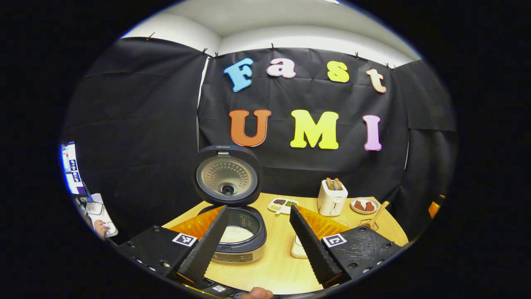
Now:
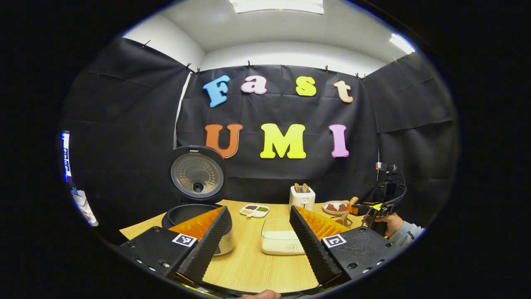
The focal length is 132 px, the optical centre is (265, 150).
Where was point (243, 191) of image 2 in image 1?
[271, 183]
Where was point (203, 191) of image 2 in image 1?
[233, 194]
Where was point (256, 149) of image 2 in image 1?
[286, 137]
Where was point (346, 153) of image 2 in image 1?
[378, 147]
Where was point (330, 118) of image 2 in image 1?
[363, 108]
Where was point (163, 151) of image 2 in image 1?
[185, 141]
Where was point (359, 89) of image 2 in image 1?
[391, 80]
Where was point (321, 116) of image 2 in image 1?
[355, 105]
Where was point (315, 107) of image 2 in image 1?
[348, 94]
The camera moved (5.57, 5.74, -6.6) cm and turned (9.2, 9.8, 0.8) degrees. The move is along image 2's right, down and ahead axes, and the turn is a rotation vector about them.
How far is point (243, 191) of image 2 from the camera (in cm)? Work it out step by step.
Same point in image 1: (271, 183)
Lens distortion: too large to triangulate
Depth: about 89.5 cm
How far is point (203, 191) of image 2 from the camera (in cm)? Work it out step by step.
Same point in image 1: (233, 194)
Lens distortion: too large to triangulate
Depth: about 42.9 cm
